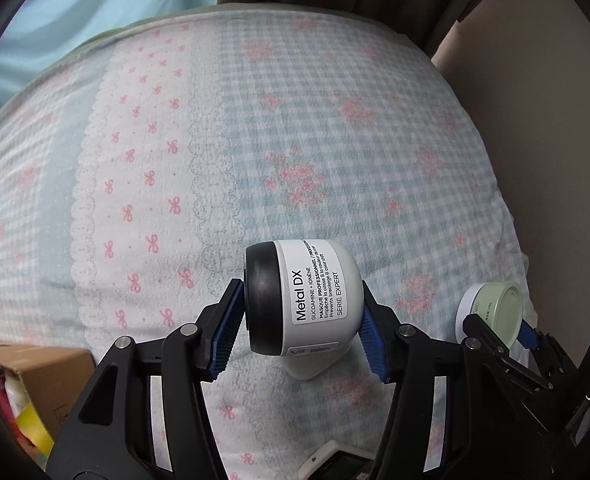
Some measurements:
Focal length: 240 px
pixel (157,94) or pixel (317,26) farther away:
Pixel (317,26).
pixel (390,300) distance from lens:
205 mm.
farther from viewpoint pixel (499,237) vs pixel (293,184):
Pixel (499,237).
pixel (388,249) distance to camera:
217 mm.
